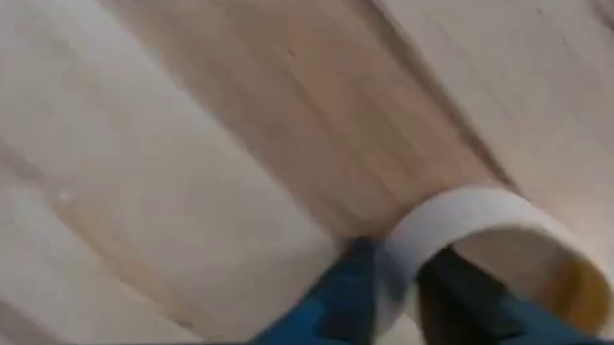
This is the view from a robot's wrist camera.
Query: distance camera the spot at pixel (237,156)
Answer in cm. Just the number.
Result: 10.2
Query: Depth of the spot at pixel (261,78) from the viewer, in cm? Just the number.
Result: 9.4
Query: Find the distance between the spot at pixel (220,169) and the camera. Answer in cm. Just the number.
Result: 10.4
Query: Depth to the spot at pixel (362,62), please. Answer in cm. Just the number.
Result: 8.9
Query: Are the camera and the spot at pixel (103,302) separated by more than 20cm? (Y/N)
Result: N
